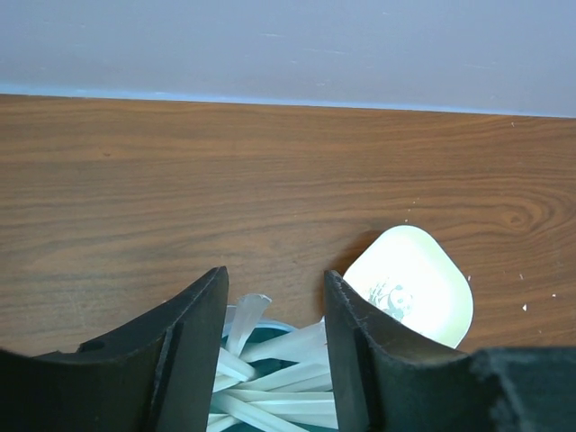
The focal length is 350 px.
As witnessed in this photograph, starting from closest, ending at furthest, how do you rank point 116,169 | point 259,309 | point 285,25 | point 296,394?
1. point 259,309
2. point 296,394
3. point 285,25
4. point 116,169

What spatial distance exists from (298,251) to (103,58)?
255mm

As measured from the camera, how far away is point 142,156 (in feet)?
1.14

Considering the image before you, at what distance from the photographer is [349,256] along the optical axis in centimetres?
39.3

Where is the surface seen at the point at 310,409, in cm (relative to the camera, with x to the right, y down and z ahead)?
(1.1, 11.8, 21.6)

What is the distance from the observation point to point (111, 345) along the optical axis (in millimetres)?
72

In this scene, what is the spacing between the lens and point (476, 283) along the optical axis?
437mm

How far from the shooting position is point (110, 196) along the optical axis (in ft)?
1.09

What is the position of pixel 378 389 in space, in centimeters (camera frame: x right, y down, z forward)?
(1.5, 3.0, 6.1)

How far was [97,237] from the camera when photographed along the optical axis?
1.056ft

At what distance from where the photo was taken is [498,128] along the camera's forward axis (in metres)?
0.50

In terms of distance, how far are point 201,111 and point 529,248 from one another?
0.46 m

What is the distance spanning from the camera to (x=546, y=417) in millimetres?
30

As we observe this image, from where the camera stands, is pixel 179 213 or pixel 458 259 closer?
pixel 179 213

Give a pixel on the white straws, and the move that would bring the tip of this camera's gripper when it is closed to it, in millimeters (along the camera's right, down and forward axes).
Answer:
(288,360), offset (5, 62, 66)

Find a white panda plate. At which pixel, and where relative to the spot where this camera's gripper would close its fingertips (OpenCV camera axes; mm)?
(410, 284), offset (141, 50, 249)

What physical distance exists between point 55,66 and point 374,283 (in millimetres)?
372

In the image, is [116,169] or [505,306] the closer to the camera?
[116,169]

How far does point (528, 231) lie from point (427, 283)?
0.20m
